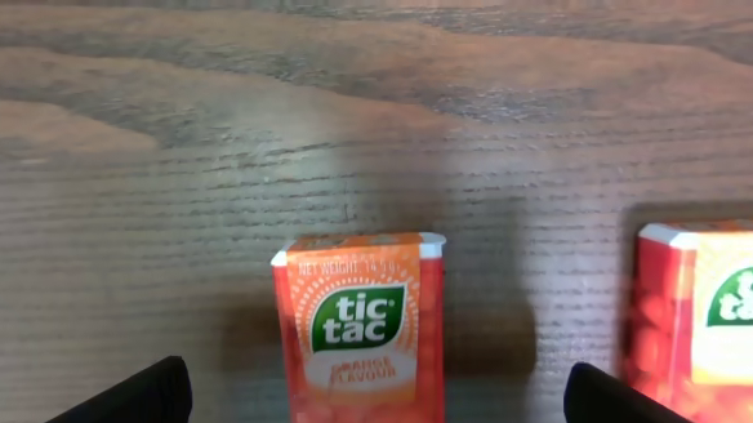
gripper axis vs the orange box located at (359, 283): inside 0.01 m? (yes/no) no
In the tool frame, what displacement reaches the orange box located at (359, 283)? left by 0.003 m, up by 0.025 m, forward by 0.006 m
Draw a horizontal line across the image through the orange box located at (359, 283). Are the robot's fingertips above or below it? below
